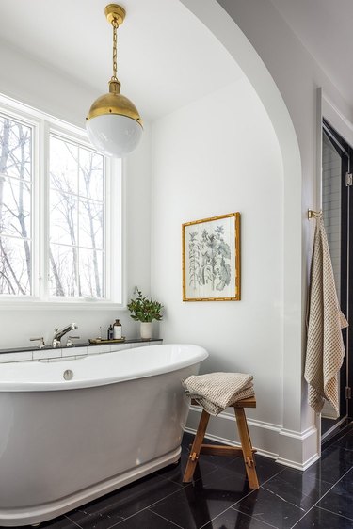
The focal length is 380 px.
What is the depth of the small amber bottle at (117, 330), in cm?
324.4
